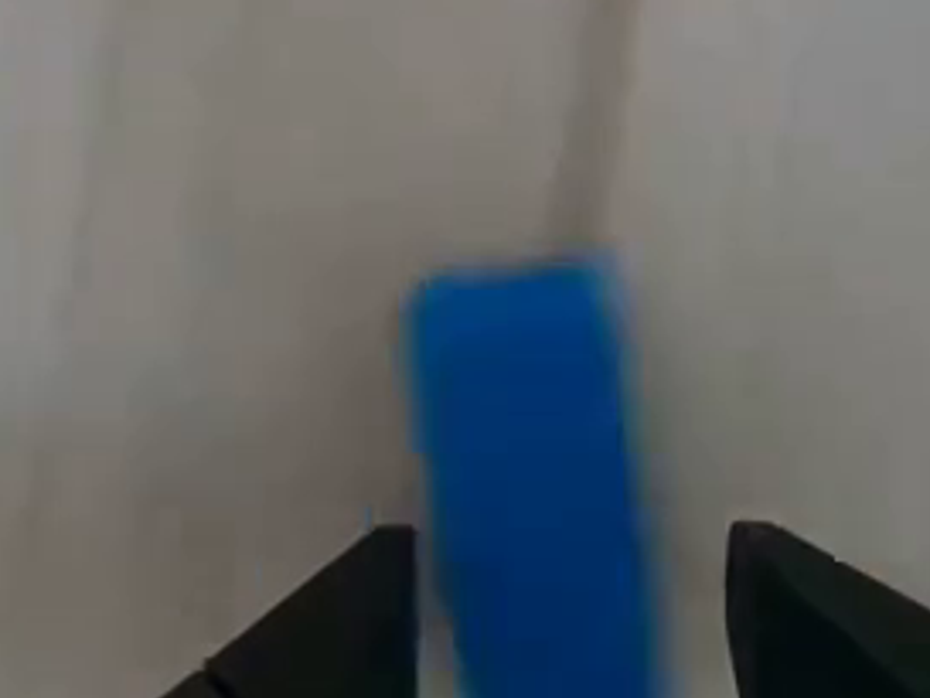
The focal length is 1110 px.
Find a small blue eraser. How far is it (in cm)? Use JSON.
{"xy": [509, 325], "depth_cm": 10.9}
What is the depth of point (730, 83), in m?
0.118
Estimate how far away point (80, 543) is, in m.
0.114
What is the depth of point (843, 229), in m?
0.120
